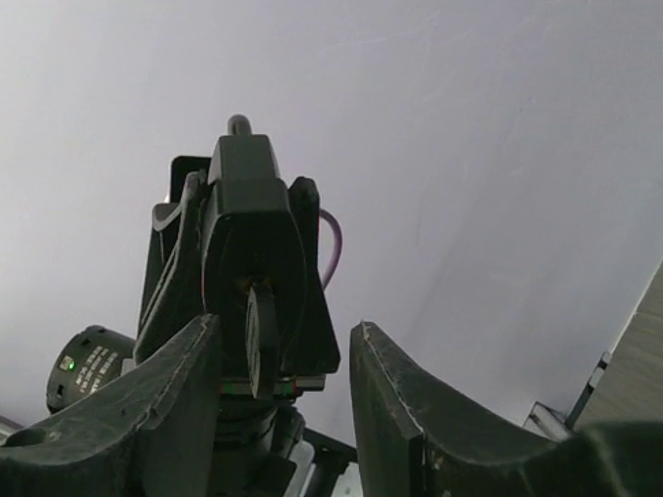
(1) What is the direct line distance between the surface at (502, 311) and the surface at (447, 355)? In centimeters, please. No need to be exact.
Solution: approx 8 cm
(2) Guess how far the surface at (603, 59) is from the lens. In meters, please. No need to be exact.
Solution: Looks like 0.65 m.
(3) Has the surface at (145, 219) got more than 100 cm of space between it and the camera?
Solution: no
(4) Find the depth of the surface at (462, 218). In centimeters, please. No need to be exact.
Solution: I'd say 67 cm.
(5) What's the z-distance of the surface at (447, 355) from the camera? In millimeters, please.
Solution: About 684 mm from the camera.
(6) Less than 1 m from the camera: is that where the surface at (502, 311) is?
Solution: yes
